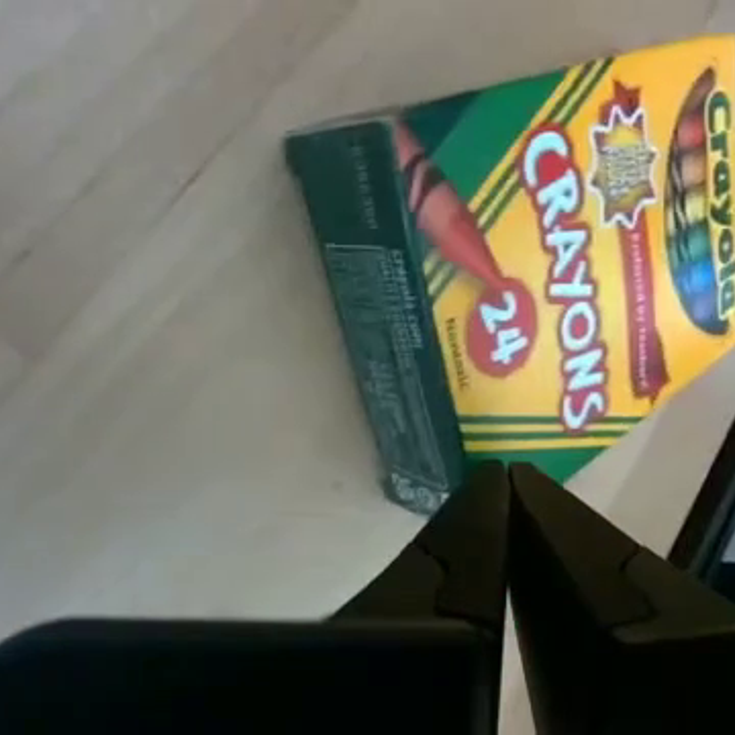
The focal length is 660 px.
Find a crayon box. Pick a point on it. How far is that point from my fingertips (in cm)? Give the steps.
Where the fingertips would meet: pixel (500, 490), depth ~ 11.0 cm
Crayon box: pixel (525, 203), depth ~ 10.8 cm
Forward = object depth - fingertip depth = 10.8 - 11.0 = -0.2 cm
Right of the fingertips ~ 0.4 cm
Down from the fingertips ~ -4.7 cm
Straight-line distance = sqrt(forward**2 + right**2 + down**2) = sqrt((-0.2)**2 + 0.4**2 + (-4.7)**2) = 4.7 cm
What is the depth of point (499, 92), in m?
0.10
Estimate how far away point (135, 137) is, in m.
0.09
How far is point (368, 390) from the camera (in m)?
0.12
